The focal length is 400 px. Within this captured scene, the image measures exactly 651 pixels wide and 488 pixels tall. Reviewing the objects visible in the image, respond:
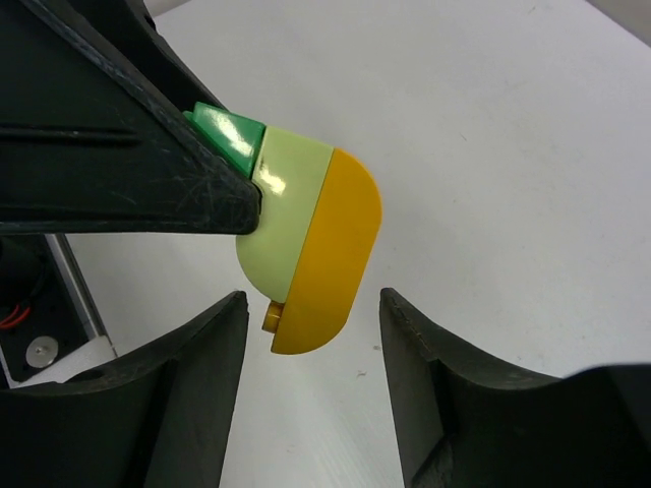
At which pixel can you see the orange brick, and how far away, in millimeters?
(331,254), 115 millimeters

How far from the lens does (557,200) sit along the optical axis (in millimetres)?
412

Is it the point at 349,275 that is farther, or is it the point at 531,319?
the point at 531,319

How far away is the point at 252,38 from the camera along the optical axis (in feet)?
1.72

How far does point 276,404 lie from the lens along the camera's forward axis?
13.92 inches

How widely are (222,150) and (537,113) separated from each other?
0.46 metres

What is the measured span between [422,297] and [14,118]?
1.114 ft

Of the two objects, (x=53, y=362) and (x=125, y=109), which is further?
(x=53, y=362)

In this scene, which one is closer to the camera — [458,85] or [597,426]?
[597,426]

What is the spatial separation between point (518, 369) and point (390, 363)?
2.22 inches

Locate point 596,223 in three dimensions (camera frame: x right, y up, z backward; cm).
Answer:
(27.1, 2.4, -40.0)

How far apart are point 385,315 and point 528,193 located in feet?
1.14

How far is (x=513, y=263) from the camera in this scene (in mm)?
389

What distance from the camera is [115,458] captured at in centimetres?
6.1

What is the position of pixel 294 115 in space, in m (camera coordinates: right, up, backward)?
(-0.039, 0.154, -0.471)

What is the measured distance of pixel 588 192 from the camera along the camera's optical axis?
41.4 centimetres

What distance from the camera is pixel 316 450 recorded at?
0.34 m

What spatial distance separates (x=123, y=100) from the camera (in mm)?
99
